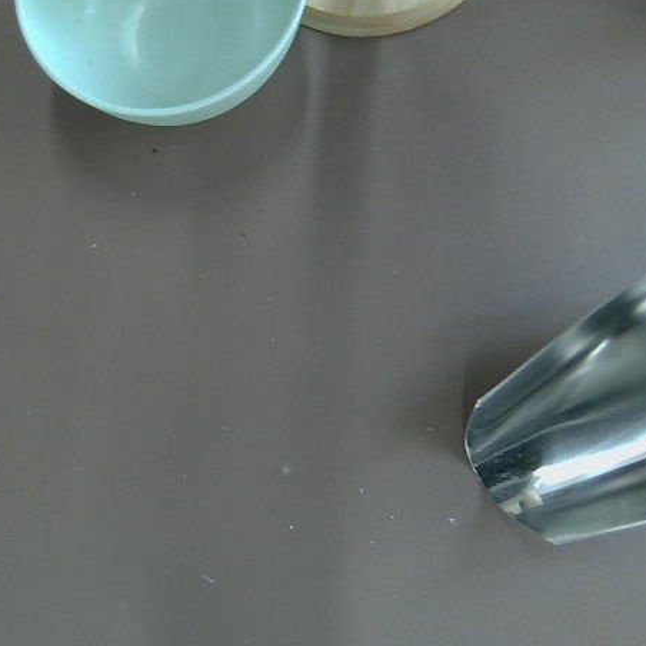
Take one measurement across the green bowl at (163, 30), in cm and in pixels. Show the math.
Physical span ≈ 12.1 cm
Edge pixels: (27, 42), (292, 42)
Span in pixels = 292 - 27 = 265 px
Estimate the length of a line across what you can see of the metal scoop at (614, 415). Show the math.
Physical span ≈ 9.8 cm
Edge pixels: (590, 315), (641, 525)
Span in pixels = √((641 - 590)² + (525 - 315)²) = 216 px
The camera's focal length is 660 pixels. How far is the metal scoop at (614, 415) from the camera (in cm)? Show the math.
Depth = focal length · physical span / span in pixels = 660 · 9.8 / 216 = 29.9 cm
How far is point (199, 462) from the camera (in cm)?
32.9
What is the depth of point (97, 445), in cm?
33.5
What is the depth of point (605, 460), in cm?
29.2
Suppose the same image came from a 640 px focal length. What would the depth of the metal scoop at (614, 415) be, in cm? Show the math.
Depth = focal length · physical span / span in pixels = 640 · 9.8 / 216 = 29.0 cm
